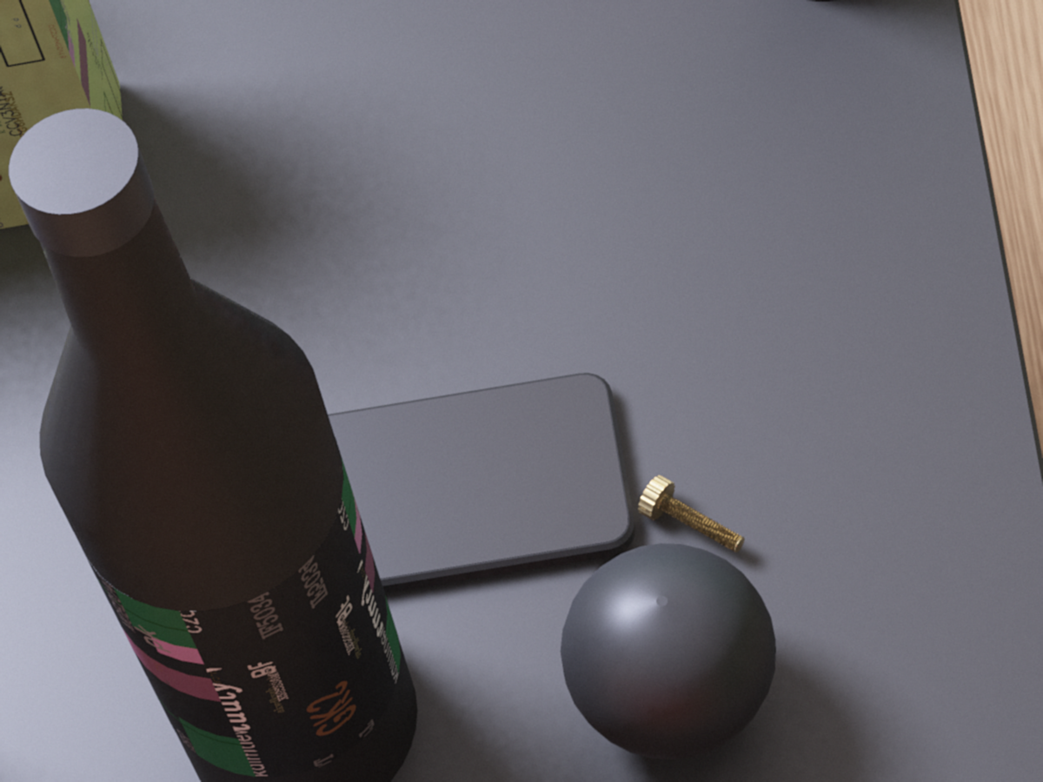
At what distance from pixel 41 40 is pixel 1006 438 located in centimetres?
35.1

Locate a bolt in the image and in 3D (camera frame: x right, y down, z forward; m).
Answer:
[666,502], at (0.048, 0.037, 0.878)

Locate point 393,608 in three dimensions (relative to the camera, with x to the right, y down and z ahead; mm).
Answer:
(-42, 72, 878)

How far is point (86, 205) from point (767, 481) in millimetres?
349

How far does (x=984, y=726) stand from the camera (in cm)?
83.4

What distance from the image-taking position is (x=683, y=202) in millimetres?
953

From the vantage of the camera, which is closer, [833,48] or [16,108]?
[16,108]

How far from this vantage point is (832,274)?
0.930m

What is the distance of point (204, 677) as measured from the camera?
2.458 feet

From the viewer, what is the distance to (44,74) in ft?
2.985

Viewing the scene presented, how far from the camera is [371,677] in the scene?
793 millimetres

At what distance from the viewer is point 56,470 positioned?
690 millimetres

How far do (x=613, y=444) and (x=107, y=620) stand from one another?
179 millimetres

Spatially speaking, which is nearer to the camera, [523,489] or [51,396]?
[51,396]

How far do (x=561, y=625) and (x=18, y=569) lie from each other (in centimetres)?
18.8

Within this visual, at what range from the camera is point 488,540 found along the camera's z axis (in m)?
0.878

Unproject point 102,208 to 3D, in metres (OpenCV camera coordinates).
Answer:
(-0.095, -0.041, 0.600)

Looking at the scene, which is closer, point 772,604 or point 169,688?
point 169,688
